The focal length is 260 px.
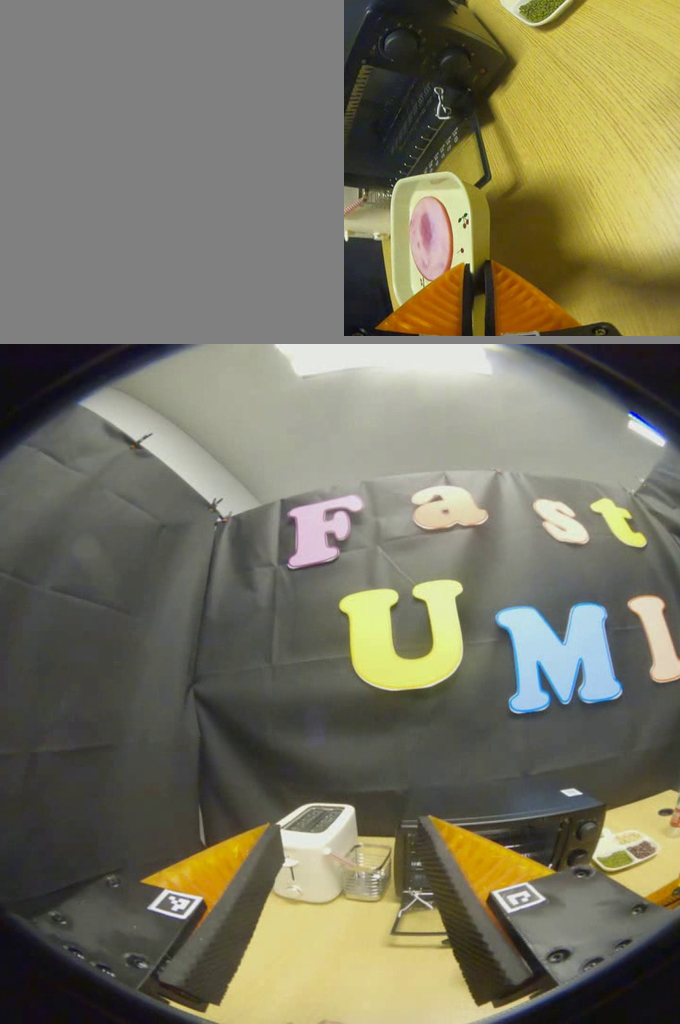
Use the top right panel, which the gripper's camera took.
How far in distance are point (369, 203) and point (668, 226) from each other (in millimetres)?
529

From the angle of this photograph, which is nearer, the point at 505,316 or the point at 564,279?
the point at 505,316

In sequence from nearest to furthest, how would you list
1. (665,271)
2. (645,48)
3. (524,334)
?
(524,334)
(665,271)
(645,48)

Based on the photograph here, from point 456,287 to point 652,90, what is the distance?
7.82 inches

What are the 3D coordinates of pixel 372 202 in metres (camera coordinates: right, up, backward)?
(-0.295, -0.088, -0.485)

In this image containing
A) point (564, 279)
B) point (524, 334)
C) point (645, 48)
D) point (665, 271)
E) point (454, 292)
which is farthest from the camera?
point (564, 279)

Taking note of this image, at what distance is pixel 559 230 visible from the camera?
223 mm

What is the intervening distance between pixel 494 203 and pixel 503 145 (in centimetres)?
7.9

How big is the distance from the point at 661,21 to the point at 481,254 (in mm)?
245

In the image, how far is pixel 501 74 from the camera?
1.048 feet

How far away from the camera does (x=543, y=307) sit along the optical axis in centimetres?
9.4

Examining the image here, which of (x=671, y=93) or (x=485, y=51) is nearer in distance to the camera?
(x=671, y=93)

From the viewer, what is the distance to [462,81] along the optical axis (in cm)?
29.3

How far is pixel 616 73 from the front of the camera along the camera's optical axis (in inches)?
7.69

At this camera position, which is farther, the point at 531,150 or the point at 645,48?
the point at 531,150

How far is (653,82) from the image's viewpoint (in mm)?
168

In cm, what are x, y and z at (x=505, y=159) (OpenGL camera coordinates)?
(-0.8, 1.1, -29.5)

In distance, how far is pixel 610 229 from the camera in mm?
186

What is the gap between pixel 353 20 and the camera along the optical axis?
400 millimetres

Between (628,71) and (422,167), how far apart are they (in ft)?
1.05

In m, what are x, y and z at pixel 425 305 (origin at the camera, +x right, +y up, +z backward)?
(-0.035, -0.068, -0.091)

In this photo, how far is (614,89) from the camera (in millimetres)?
197

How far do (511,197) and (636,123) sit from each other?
0.516 ft
